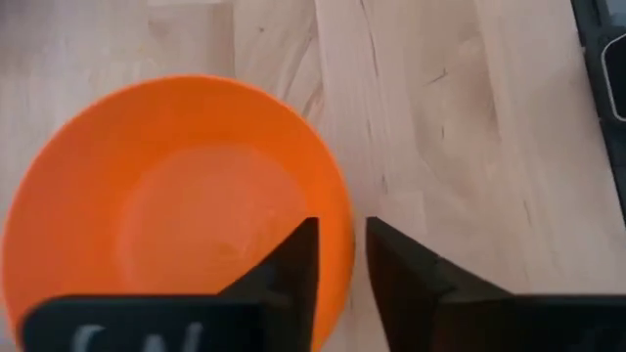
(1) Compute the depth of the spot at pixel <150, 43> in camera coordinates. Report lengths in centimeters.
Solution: The depth is 16.8cm.
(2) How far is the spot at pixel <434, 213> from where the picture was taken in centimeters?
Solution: 15.9cm or so.
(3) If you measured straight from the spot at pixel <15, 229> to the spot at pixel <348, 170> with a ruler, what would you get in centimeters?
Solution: Close to 13.0cm.
